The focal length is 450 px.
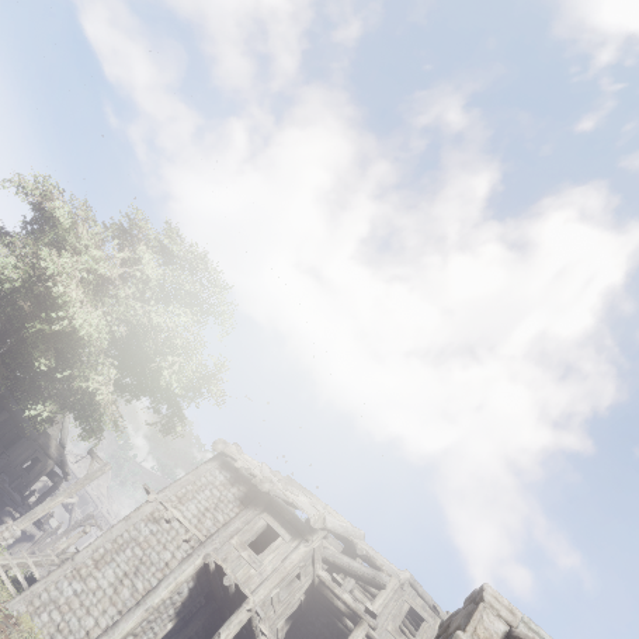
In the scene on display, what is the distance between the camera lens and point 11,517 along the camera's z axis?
3602 cm

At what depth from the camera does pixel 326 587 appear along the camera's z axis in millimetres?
16733

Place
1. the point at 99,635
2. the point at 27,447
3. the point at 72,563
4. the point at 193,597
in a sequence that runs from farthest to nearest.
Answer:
the point at 27,447 > the point at 193,597 > the point at 72,563 > the point at 99,635

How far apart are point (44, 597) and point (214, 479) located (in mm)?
5798

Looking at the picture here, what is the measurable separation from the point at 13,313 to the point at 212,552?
1020 cm

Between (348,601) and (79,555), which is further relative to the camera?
(348,601)

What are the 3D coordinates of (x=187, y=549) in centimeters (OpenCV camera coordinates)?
(-422, 743, 1433)

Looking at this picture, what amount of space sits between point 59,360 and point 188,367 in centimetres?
415

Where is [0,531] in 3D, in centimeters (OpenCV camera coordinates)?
(-1125, 755, 1601)

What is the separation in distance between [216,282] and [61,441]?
17.9m

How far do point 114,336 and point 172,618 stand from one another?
10624mm

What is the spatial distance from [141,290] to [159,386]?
160 inches

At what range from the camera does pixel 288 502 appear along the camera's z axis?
16.1 meters

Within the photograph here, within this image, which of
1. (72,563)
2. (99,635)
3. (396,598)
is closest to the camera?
(99,635)

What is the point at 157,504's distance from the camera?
15.5 meters

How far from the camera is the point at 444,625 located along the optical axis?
8748 millimetres

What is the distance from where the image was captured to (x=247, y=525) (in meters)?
15.2

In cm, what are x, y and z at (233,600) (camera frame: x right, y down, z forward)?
(-272, 900, 1415)

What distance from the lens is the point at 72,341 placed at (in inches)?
572

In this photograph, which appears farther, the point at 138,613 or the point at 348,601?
the point at 348,601

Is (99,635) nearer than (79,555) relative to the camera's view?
Yes

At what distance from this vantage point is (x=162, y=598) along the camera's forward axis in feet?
43.0

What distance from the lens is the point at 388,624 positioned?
55.4ft
